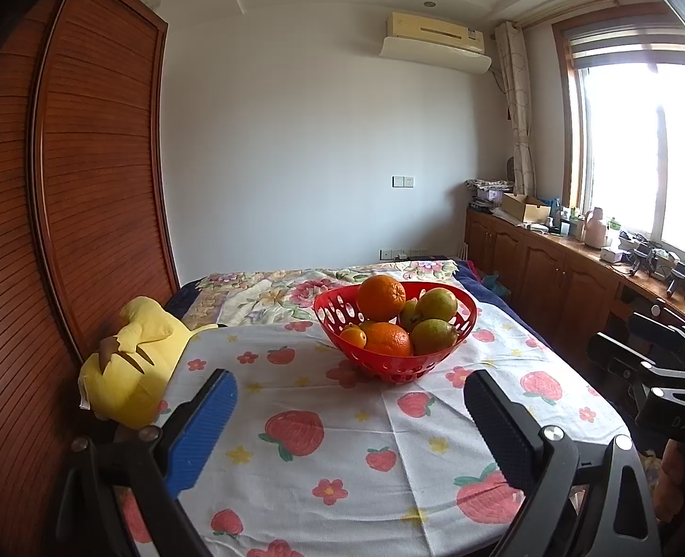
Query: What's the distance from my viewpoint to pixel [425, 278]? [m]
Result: 1.415 m or so.
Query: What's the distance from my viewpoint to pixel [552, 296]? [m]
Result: 1.323 m or so.
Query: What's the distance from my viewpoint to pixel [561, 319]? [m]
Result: 1.247 m or so.
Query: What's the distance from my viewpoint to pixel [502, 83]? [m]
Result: 1.762 m or so.
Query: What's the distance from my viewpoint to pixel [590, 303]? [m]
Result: 1.025 m or so.
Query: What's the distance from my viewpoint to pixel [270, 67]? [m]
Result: 1.672 m or so.
